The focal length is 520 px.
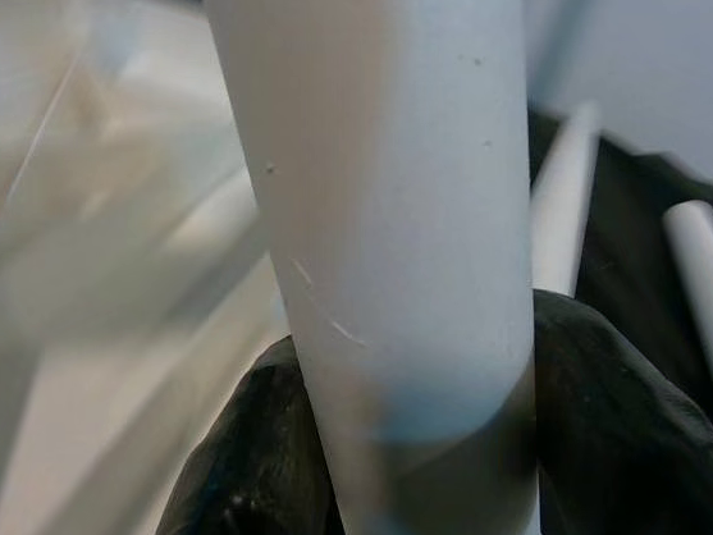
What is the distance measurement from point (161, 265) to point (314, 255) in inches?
9.83

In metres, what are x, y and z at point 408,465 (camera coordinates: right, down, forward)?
(0.007, 0.026, 0.068)

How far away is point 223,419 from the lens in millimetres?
67

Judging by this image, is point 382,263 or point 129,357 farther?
point 129,357

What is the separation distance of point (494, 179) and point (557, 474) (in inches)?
1.55

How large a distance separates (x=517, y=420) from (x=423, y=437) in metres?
0.014

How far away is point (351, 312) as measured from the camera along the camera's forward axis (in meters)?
0.061

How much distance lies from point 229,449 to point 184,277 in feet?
0.792

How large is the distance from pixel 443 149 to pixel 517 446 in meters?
0.042

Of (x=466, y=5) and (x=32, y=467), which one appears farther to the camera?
(x=32, y=467)

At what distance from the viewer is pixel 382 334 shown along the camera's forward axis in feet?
0.199

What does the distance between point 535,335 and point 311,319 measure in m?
0.032

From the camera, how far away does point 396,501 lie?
71mm

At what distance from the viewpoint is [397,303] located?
59mm

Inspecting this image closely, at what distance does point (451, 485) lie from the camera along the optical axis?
6.9cm

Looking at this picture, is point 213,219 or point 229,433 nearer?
point 229,433

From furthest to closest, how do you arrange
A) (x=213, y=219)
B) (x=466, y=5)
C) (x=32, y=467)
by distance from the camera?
(x=213, y=219) → (x=32, y=467) → (x=466, y=5)

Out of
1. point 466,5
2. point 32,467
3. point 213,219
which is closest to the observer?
point 466,5

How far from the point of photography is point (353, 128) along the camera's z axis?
2.15 inches

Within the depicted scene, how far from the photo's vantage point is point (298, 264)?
2.43 inches

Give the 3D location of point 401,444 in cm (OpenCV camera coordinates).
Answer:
(0.6, 2.3, 6.7)

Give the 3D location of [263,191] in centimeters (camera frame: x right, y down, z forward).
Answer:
(-1.1, -0.9, 6.2)

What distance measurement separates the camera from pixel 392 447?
0.220ft
